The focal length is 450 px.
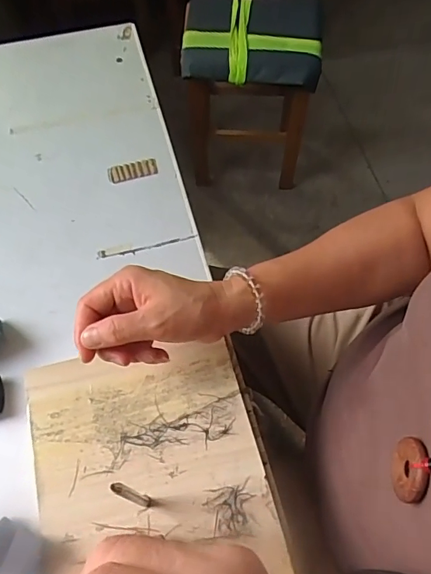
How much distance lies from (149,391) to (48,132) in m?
0.35

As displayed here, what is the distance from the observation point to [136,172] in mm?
543

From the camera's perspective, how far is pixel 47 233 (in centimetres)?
51.0

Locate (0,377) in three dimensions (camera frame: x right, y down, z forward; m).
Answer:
(-0.202, 0.085, 0.428)

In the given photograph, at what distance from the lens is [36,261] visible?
0.49 m

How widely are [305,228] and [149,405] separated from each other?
42.32 inches

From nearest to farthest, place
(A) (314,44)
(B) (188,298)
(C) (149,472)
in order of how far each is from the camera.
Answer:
(B) (188,298) → (C) (149,472) → (A) (314,44)

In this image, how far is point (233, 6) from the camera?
112.7 cm

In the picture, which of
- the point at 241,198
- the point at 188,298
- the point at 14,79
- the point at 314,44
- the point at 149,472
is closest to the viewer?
the point at 188,298

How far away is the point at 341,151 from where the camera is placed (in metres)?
1.46

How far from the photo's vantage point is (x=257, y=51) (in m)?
1.08

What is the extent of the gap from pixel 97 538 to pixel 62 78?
54.5 centimetres

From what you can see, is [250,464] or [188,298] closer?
[188,298]

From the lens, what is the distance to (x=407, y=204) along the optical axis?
40.6 cm

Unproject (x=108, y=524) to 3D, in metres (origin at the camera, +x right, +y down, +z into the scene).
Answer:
(-0.087, 0.194, 0.362)

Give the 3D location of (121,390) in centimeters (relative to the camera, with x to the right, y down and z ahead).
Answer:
(-8.5, 9.5, 40.9)

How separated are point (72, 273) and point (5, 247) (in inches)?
3.22

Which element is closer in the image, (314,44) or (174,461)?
(174,461)

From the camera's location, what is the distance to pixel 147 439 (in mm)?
391

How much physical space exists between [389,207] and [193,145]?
104.2 cm

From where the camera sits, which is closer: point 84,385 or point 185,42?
point 84,385

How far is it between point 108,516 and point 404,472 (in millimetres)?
237

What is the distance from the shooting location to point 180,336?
1.106ft
